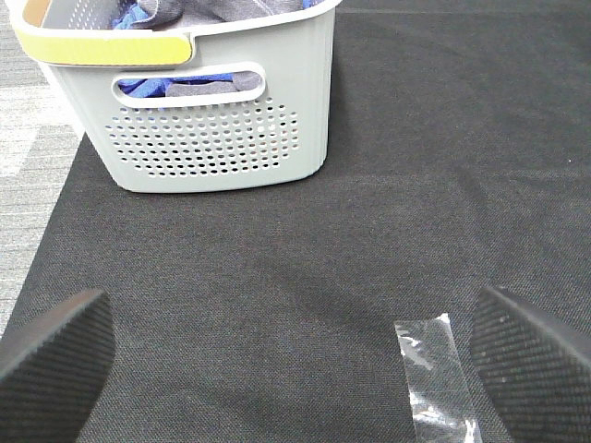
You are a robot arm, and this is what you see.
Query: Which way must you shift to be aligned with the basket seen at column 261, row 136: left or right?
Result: left
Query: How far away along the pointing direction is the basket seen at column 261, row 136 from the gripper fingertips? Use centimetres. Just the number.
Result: 31.2
